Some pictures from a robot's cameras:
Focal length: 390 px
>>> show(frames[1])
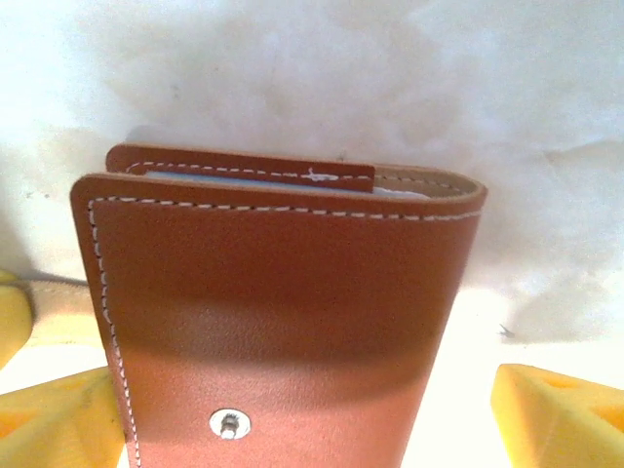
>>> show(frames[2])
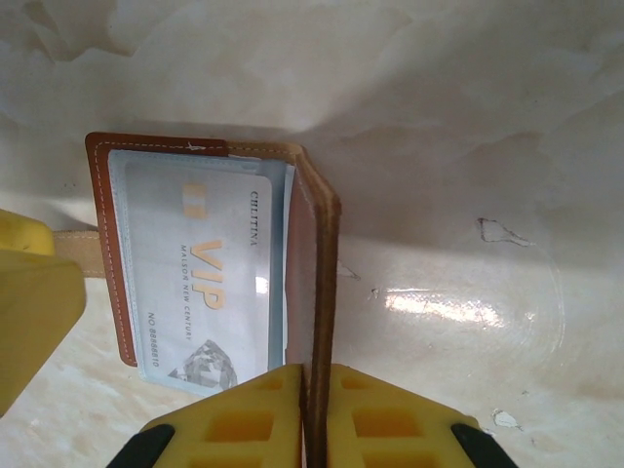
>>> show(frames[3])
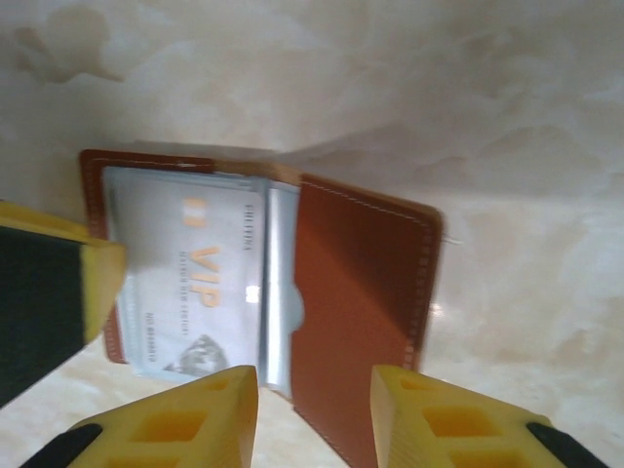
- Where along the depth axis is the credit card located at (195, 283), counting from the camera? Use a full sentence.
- The distance between the lens and the credit card located at (195, 283) is 15.5 cm.
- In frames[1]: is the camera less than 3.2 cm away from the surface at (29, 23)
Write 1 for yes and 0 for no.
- 0
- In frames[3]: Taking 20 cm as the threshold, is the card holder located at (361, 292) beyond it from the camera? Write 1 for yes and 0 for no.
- 0
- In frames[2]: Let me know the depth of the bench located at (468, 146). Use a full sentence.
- The distance from the camera to the bench located at (468, 146) comes out to 11.4 cm.
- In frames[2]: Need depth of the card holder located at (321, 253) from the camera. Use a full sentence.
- The picture puts the card holder located at (321, 253) at a depth of 6.0 cm.
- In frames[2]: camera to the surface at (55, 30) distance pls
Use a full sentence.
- The distance from the camera to the surface at (55, 30) comes out to 13.8 cm.
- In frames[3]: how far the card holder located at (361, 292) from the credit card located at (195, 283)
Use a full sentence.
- The Euclidean distance from the card holder located at (361, 292) to the credit card located at (195, 283) measures 6.7 cm.
